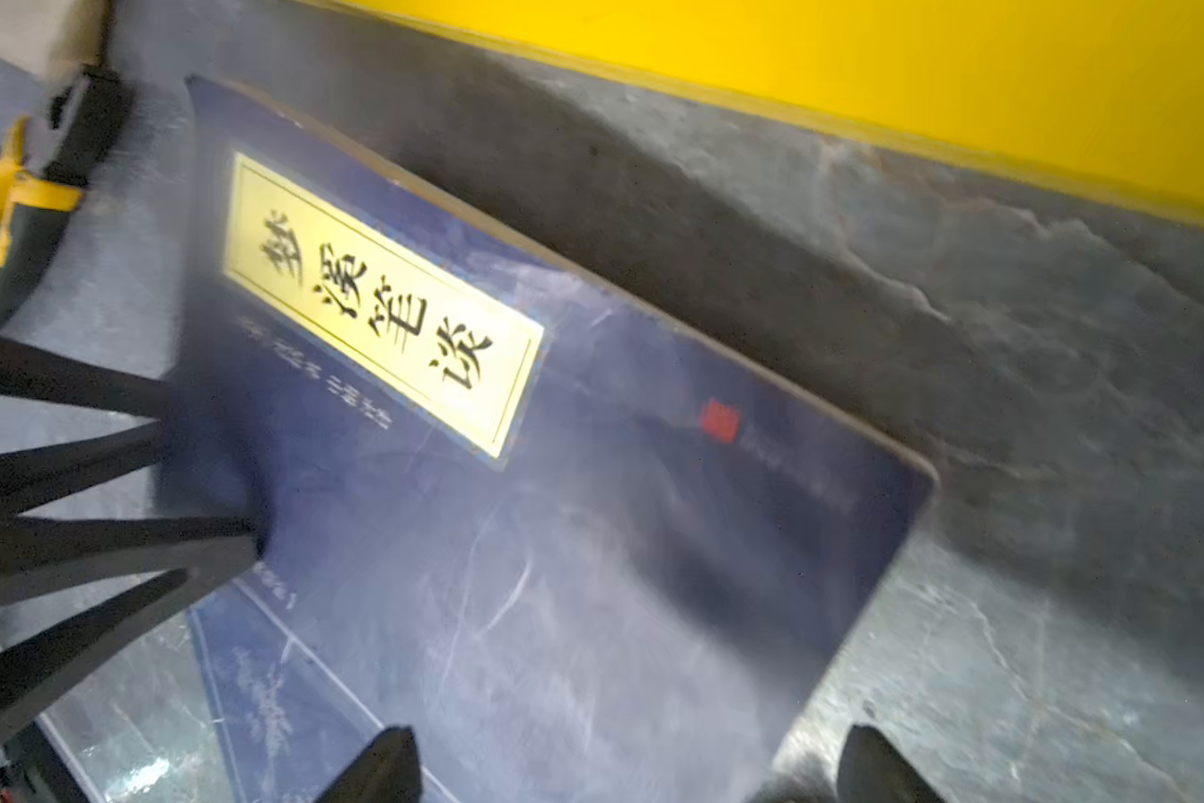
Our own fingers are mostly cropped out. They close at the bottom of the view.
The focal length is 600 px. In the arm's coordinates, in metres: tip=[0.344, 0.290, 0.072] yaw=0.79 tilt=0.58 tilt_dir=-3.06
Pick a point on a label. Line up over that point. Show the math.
Label: pixel (422, 330)
Where the gripper would land: (682, 674)
Offset right in the picture ~ -0.061 m
Offset up in the picture ~ 0.065 m
Picture right, in the arm's axes = (cos(yaw), sin(yaw)) = (cos(0.79), sin(0.79)) = (0.704, 0.710)
Picture up, in the arm's axes = (-sin(yaw), cos(yaw)) = (-0.710, 0.704)
Move = offset right * picture right + offset up * picture up = -0.061 * (0.704, 0.710) + 0.065 * (-0.710, 0.704) = (-0.089, 0.002) m
Target = tip + move = (0.344, 0.290) + (-0.089, 0.002) = (0.255, 0.292) m
Length of the move = sqrt((-0.089)**2 + 0.002**2) = 0.089 m
Lined up before the move (within 0.02 m)? 0.089 >= 0.02, so no
